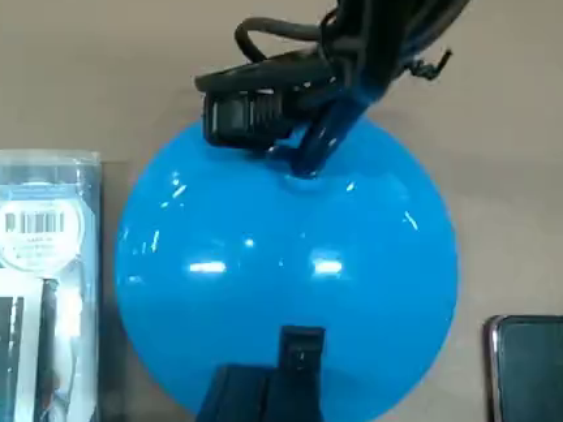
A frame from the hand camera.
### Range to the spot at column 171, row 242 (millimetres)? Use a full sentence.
The spot at column 171, row 242 has a depth from the camera of 195 millimetres.

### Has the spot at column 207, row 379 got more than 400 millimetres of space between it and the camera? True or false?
false

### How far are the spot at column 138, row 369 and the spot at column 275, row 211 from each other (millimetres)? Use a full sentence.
The straight-line distance between the spot at column 138, row 369 and the spot at column 275, row 211 is 81 millimetres.

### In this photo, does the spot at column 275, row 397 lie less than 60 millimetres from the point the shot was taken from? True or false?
false

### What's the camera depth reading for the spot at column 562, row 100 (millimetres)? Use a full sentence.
By my estimate, the spot at column 562, row 100 is 243 millimetres from the camera.

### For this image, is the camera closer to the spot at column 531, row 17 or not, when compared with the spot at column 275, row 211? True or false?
false

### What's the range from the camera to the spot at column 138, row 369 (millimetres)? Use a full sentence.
Along the camera's viewing axis, the spot at column 138, row 369 is 193 millimetres out.

